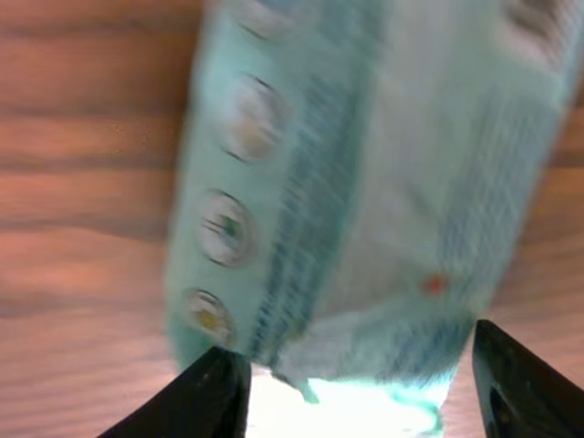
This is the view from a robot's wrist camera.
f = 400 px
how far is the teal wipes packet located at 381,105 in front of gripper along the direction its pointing Still 1.5 cm.
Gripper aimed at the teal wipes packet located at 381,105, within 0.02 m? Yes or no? No.
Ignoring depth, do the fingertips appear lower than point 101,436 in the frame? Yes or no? No.
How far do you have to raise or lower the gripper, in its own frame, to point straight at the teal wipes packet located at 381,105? It's 5.8 cm up in the gripper's frame.
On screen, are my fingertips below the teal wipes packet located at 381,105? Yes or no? Yes.
